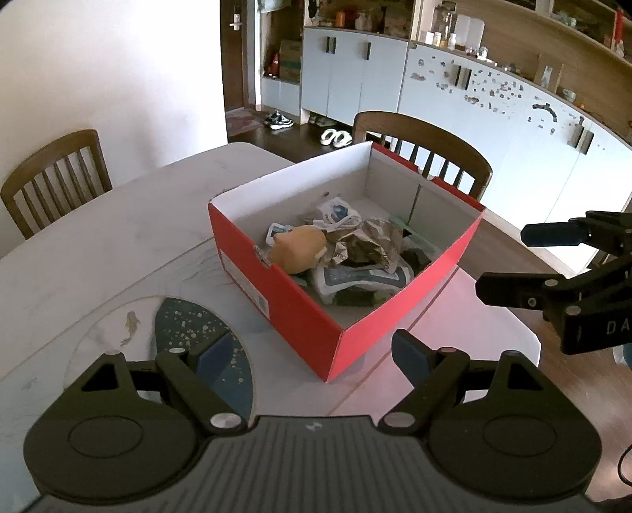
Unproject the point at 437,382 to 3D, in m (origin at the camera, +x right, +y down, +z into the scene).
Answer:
(0.034, 0.033, 0.071)

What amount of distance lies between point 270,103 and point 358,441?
3222 mm

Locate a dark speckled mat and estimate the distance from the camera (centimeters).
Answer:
(189,336), 31.3 centimeters

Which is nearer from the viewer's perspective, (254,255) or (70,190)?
(254,255)

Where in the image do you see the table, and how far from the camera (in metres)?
(118,236), 0.417 metres

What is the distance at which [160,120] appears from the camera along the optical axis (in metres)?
1.026

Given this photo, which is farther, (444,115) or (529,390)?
(444,115)

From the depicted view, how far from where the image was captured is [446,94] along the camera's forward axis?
4.894 feet

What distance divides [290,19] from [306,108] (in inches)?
38.34

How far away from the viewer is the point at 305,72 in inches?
86.09

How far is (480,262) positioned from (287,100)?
224.3cm

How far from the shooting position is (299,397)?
27.6 centimetres

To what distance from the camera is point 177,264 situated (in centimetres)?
38.6

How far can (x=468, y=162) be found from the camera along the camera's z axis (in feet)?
2.278

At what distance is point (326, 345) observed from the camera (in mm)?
235

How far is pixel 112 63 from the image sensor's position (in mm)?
714

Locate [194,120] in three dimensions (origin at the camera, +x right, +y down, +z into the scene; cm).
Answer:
(-53.1, -64.3, 114.9)

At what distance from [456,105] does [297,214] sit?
1675 millimetres

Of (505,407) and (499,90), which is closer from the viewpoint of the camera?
(505,407)

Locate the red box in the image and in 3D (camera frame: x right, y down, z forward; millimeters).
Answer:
(292,299), at (-17, 31, 247)
